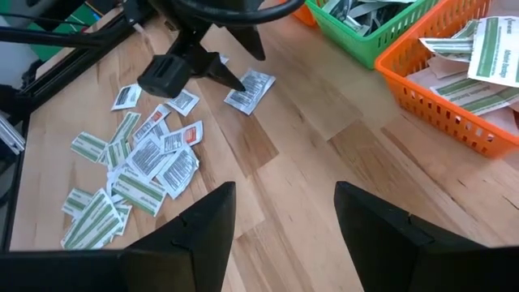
1. Across the image, toward the green strip at pixel (x=489, y=51), which way does the green basket at pixel (x=365, y=47) need to go? Left or right?
right
2. Can you tell whether the orange basket at pixel (x=402, y=60) is farther from the camera or closer to it than the white printed packet at pixel (x=258, y=81)?
closer
3. which way sideways does the orange basket at pixel (x=402, y=60) need to go in the picture to line up with the gripper?
left
4. In the picture, would the white printed packet at pixel (x=258, y=81) be moved right or left to get to the green strip at pixel (x=489, y=51)?
right
5. Along the camera's depth axis, is the green strip at pixel (x=489, y=51) farther or closer than the white printed packet at pixel (x=258, y=81)?
closer
